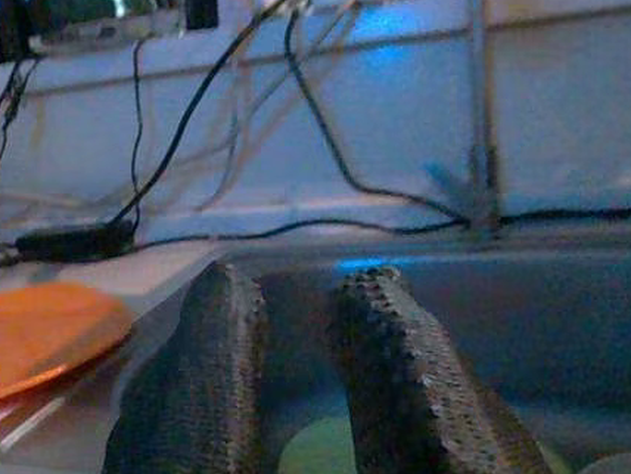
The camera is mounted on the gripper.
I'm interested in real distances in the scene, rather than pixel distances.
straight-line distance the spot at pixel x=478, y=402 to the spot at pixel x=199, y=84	64.0 cm
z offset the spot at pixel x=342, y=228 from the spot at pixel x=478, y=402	59.7 cm
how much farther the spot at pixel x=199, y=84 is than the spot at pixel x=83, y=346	28.2 cm
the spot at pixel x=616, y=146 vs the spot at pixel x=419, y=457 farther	the spot at pixel x=616, y=146
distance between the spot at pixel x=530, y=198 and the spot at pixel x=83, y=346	46.9 cm
